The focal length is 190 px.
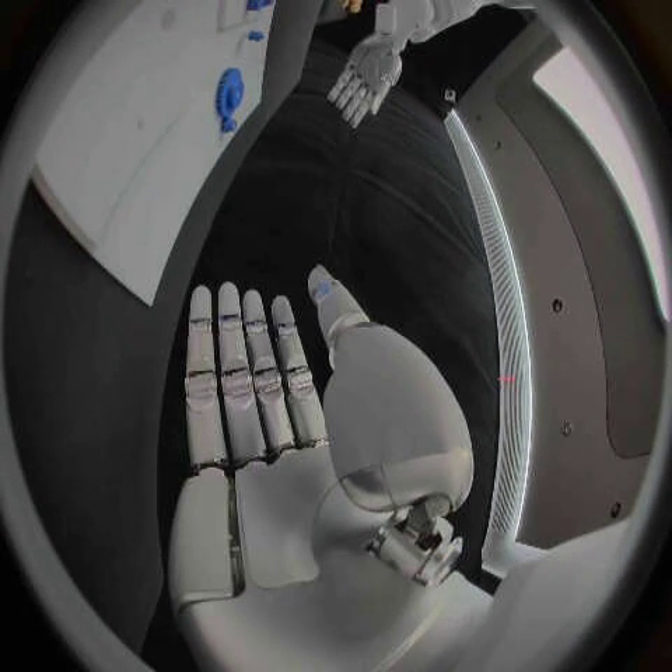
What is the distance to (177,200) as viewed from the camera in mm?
167

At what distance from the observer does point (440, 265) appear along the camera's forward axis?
2.968ft

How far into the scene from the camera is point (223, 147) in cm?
21.9

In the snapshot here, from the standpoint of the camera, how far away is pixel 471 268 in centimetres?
100.9

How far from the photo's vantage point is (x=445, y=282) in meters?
0.882

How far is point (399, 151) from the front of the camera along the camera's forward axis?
1.097 meters

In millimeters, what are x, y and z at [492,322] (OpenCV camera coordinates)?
(1047, -60, 944)

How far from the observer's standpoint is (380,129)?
115.0 cm

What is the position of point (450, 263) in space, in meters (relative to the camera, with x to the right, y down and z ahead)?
(0.702, -0.330, 0.937)

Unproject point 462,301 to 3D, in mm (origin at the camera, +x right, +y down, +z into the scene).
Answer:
(742, -146, 890)

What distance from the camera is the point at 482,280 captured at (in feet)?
3.360

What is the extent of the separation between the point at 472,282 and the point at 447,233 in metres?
0.299

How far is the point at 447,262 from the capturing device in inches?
36.73
